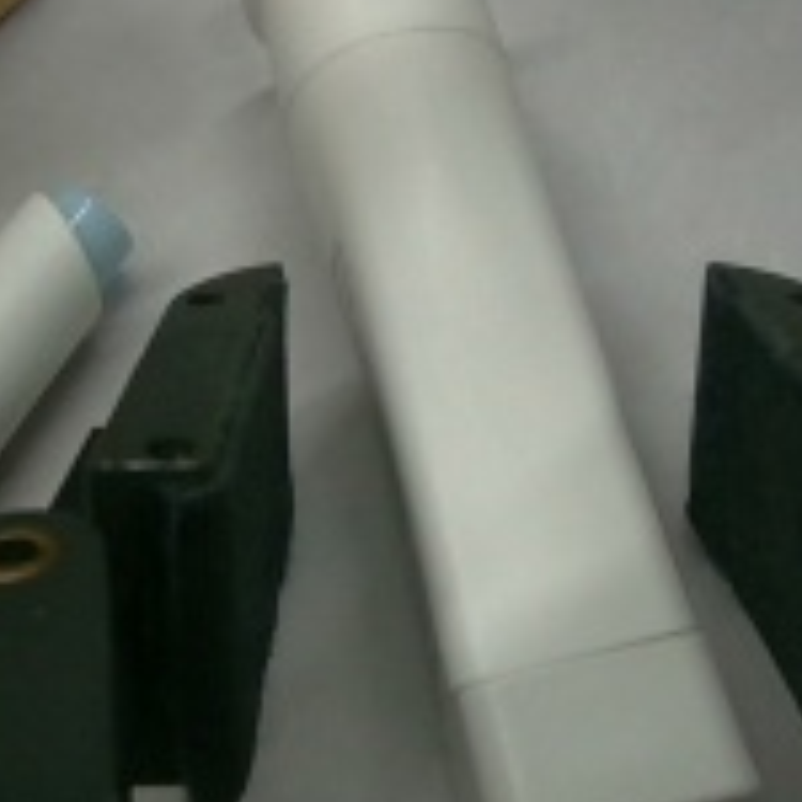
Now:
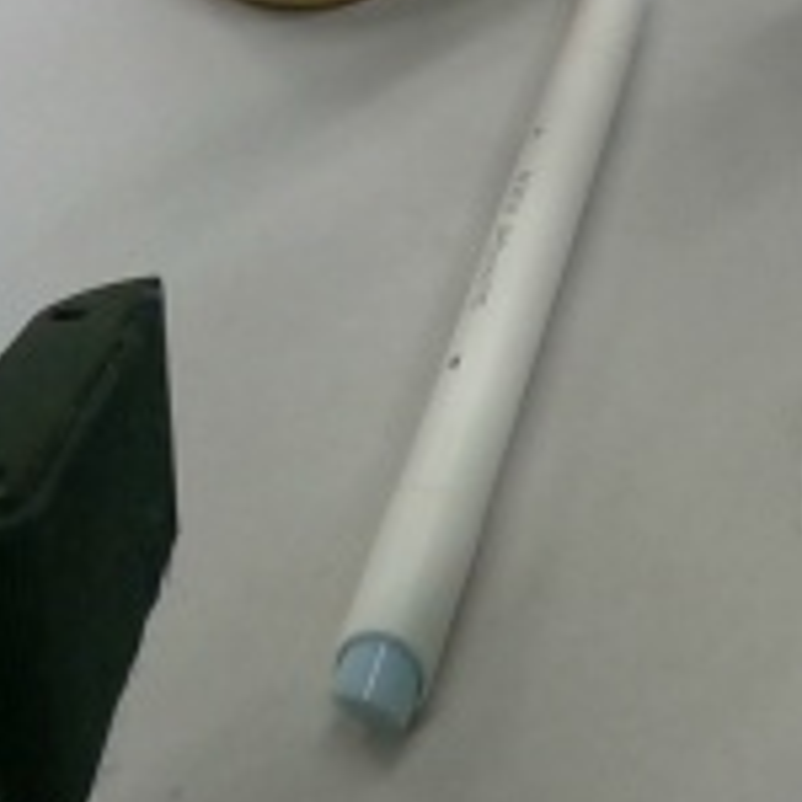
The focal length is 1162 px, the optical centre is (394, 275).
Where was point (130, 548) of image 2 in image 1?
on the gripper
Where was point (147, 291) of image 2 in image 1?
on the gripper
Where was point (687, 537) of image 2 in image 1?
out of view
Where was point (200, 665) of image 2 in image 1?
out of view
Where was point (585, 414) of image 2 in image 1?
out of view
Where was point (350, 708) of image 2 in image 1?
out of view
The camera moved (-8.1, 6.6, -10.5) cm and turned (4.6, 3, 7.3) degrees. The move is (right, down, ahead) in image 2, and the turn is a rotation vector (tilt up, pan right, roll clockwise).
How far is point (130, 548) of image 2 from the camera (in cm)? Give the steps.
Match in image 1: it moves with the camera, so can't triangulate
Estimated depth ~ 8.6 cm
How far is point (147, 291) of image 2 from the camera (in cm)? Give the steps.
Match in image 1: it moves with the camera, so can't triangulate
Estimated depth ~ 9.6 cm
